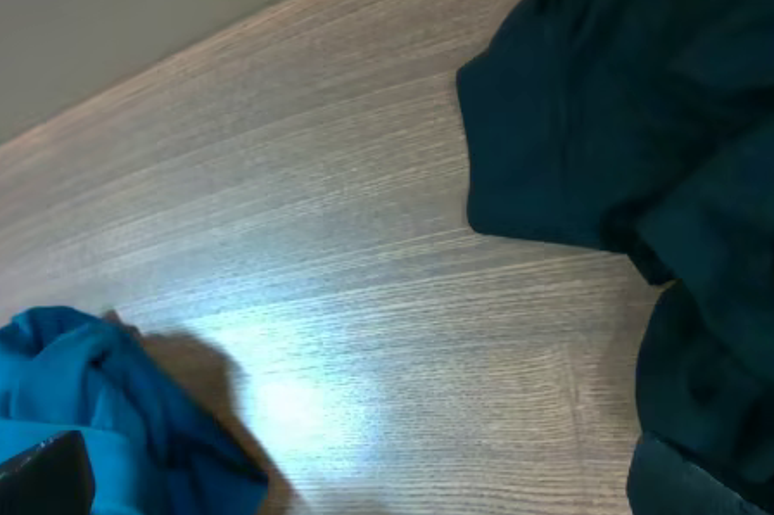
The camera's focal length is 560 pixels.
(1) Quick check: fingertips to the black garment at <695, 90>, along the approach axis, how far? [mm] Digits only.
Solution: 166
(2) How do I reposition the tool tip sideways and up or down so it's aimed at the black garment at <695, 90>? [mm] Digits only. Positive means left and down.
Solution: -132, -38
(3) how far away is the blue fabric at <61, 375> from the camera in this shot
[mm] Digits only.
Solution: 344
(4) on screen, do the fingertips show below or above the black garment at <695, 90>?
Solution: below
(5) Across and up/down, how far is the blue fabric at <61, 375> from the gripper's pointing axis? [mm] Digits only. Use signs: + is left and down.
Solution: 194, 139
